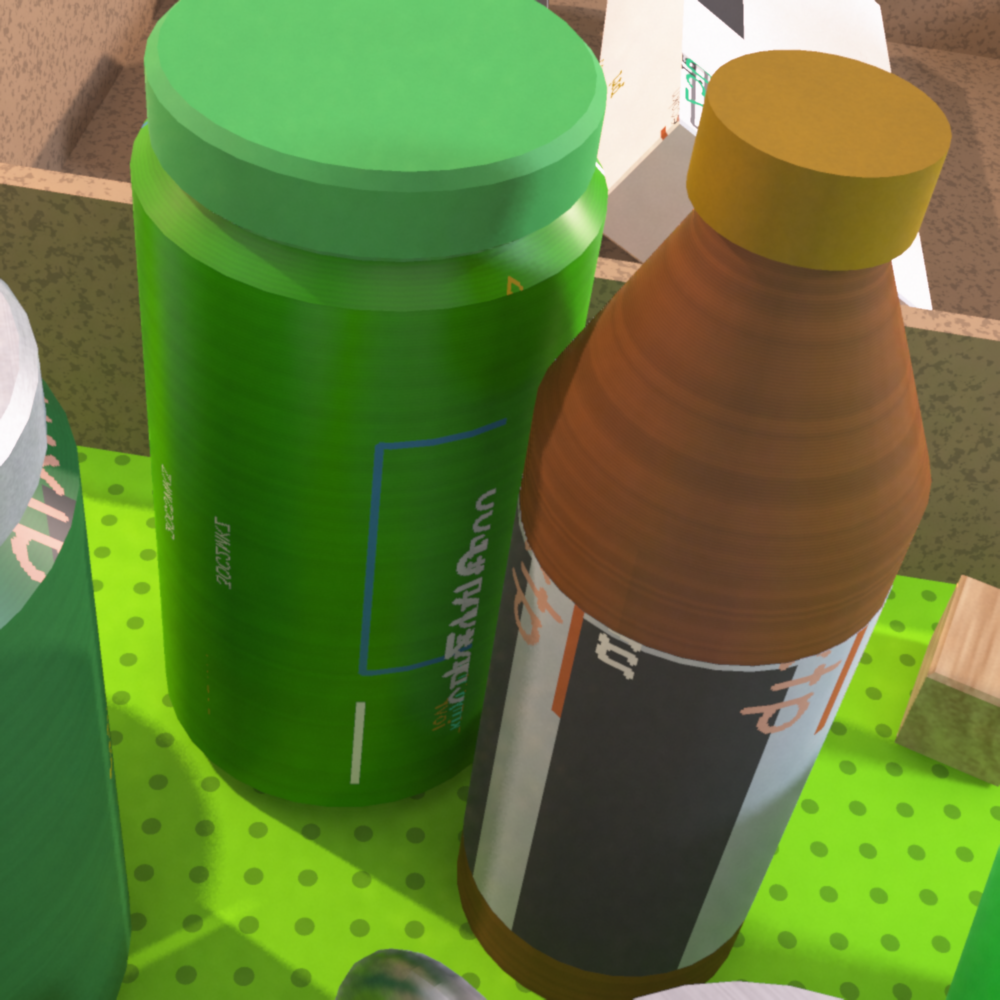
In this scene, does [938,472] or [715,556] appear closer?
[715,556]

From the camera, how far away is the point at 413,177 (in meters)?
0.202

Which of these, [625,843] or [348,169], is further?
[625,843]

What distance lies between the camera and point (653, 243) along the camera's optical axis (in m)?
0.385

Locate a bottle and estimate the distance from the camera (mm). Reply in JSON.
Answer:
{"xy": [704, 539], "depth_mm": 194}

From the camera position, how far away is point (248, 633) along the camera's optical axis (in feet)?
0.876

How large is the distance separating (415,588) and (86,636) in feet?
0.216

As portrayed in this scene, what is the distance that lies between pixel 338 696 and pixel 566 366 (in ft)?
0.302

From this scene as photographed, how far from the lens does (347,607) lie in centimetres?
25.6

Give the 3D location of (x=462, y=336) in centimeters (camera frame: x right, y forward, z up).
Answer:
(-0.6, 21.9, 2.4)

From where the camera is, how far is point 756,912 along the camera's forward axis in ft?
0.981

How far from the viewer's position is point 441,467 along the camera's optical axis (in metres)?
0.237

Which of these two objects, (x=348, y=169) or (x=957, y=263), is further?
(x=957, y=263)

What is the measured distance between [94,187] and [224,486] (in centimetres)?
11.2

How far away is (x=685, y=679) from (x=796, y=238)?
0.220 feet

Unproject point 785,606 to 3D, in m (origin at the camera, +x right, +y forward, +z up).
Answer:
(0.039, 0.200, -0.014)

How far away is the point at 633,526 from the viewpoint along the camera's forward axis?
0.197m

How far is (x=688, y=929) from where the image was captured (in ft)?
0.856
